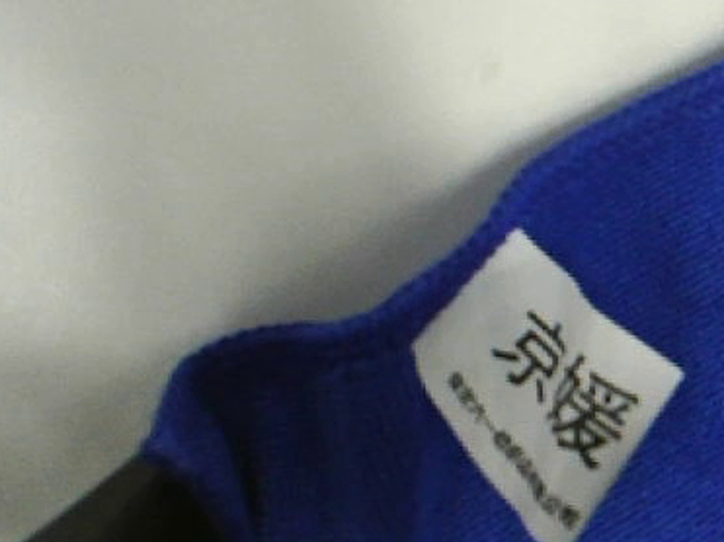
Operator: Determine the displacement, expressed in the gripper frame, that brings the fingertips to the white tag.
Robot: Right: 1.0 cm; up: 1.0 cm; forward: 1.2 cm.
